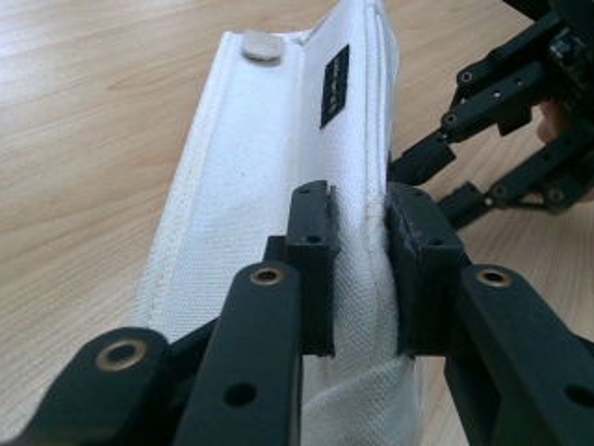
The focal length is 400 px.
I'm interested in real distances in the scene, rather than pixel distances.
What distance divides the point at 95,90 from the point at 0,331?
0.449 ft

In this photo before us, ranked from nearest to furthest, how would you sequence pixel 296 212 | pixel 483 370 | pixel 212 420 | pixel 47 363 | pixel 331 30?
pixel 212 420 → pixel 483 370 → pixel 296 212 → pixel 47 363 → pixel 331 30

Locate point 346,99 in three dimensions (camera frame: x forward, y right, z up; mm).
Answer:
(160, 20, 49)

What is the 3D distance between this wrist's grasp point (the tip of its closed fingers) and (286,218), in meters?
0.086

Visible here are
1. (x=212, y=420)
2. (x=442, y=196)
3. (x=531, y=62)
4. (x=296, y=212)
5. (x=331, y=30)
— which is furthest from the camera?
(x=442, y=196)

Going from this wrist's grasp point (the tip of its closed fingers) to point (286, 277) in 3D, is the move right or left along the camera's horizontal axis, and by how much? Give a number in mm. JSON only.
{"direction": "left", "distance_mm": 22}

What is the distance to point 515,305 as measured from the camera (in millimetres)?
65

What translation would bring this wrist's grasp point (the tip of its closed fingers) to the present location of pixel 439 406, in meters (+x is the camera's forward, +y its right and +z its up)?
(0.060, 0.042, -0.078)

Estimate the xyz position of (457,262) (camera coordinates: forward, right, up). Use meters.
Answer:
(0.081, 0.033, -0.008)

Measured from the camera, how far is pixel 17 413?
0.460ft

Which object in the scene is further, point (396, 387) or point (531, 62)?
point (531, 62)

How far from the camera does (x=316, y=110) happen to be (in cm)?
18.3

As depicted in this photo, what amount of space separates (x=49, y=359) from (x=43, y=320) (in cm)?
1.5

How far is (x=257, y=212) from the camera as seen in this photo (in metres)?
0.195

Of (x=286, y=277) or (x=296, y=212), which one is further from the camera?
(x=296, y=212)

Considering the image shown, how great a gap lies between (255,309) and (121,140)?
0.584ft

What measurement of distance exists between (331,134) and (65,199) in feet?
0.405

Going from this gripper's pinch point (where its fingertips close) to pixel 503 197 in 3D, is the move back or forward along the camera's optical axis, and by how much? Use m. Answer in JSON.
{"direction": "forward", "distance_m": 0.057}

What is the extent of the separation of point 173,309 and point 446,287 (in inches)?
4.64

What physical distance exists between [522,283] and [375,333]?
0.115ft

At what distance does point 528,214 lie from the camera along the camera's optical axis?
257 millimetres

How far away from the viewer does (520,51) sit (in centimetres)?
17.8

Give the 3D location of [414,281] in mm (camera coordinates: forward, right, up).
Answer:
(84, 25, -12)

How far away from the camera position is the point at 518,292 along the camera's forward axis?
0.068 m

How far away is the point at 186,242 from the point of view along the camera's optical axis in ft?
0.599

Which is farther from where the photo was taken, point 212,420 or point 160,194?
point 160,194

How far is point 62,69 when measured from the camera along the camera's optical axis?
0.768 ft
